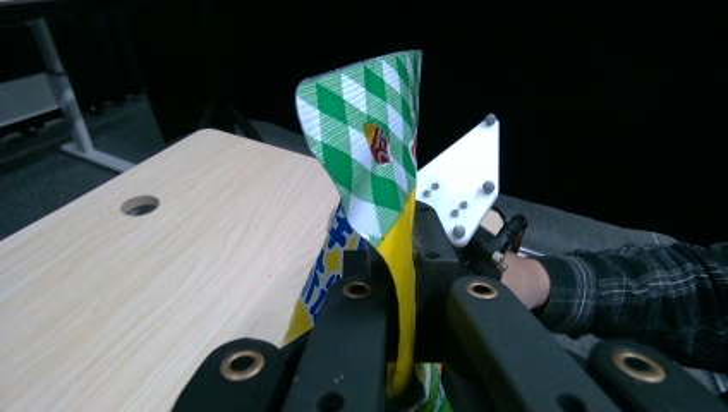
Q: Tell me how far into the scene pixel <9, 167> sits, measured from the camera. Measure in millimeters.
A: ~1666 mm.
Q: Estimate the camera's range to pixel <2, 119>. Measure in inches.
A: ~58.1 in.
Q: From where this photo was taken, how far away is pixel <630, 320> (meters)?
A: ~0.315 m.
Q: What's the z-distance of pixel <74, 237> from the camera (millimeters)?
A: ~476 mm.
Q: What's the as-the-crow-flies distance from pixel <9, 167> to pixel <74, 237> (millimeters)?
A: ~1721 mm.
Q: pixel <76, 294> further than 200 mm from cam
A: Yes.
